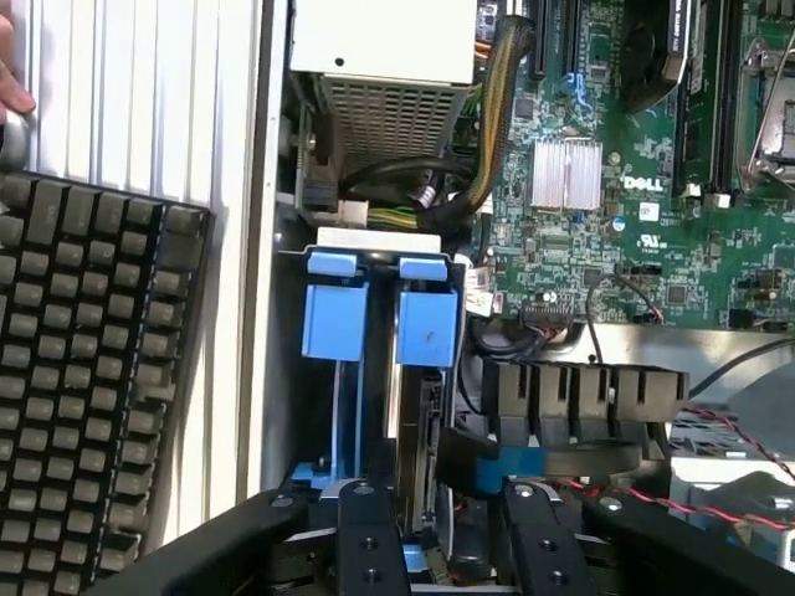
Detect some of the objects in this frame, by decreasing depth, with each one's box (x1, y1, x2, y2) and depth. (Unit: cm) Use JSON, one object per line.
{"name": "green motherboard", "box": [486, 0, 795, 332], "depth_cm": 32.3}
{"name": "black cable bundle", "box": [585, 273, 663, 364], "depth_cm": 31.2}
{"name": "silver heat sink", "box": [530, 140, 602, 211], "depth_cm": 30.9}
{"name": "black cable bundle", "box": [470, 318, 547, 363], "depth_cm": 30.9}
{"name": "black cable bundle", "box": [688, 338, 795, 399], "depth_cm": 29.7}
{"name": "black keyboard", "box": [0, 174, 211, 596], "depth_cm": 29.5}
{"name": "black cooling fan", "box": [620, 0, 692, 113], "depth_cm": 26.2}
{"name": "black plastic bracket", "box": [571, 368, 610, 442], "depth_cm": 24.6}
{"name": "black plastic bracket", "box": [527, 365, 571, 447], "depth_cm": 24.5}
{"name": "black cable bundle", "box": [417, 16, 533, 232], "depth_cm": 23.4}
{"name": "black cable bundle", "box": [339, 156, 472, 196], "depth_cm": 22.9}
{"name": "silver heat sink", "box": [319, 74, 468, 171], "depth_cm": 20.5}

